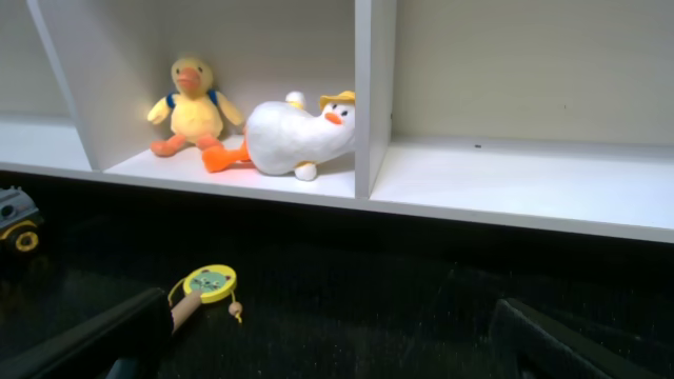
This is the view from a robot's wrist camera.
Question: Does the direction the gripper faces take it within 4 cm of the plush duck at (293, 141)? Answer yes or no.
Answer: No

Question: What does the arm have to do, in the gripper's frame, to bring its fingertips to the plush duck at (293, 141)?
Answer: 4.6 cm to the left; 4.3 cm down; 24.9 cm forward

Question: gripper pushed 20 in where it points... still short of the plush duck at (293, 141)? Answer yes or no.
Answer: No

